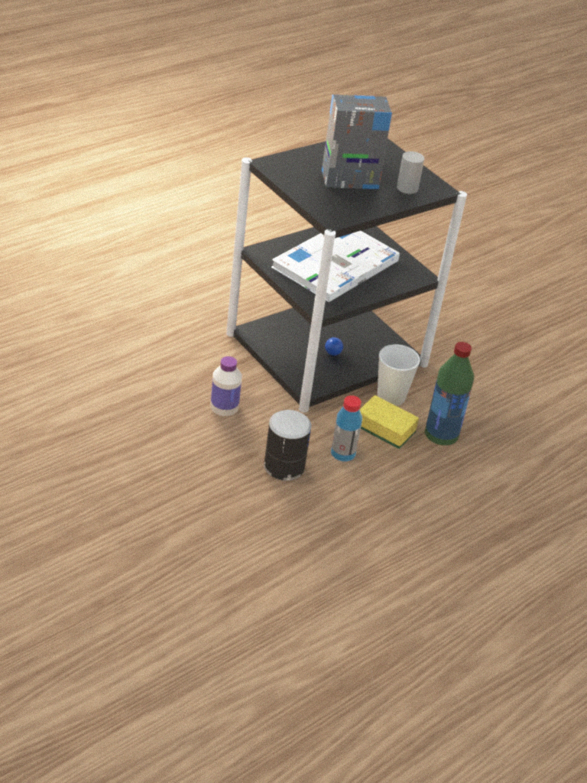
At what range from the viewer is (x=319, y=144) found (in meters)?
2.310

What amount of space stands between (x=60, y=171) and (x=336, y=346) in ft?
2.953

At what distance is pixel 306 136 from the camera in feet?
10.348

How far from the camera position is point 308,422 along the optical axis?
7.035 feet

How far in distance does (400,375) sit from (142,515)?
0.565 meters

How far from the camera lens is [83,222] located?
2.744 m

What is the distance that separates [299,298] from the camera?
225.4 cm

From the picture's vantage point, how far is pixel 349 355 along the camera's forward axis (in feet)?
8.052

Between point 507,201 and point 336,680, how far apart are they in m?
1.530

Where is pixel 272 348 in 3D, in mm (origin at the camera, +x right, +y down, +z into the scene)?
(-42, -86, 2444)

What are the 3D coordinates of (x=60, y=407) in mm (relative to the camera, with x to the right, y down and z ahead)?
(-430, 29, 2269)

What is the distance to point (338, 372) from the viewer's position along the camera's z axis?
2.410 metres

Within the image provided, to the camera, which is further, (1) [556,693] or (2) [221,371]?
(2) [221,371]

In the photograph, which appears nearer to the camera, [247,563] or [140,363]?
[247,563]

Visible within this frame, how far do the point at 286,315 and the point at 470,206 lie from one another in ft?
2.274

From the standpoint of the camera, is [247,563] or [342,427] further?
[342,427]

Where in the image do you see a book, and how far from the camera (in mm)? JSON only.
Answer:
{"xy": [346, 262], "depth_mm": 2328}

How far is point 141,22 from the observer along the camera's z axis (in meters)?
3.567

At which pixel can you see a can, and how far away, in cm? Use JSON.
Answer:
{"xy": [287, 445], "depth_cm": 212.4}
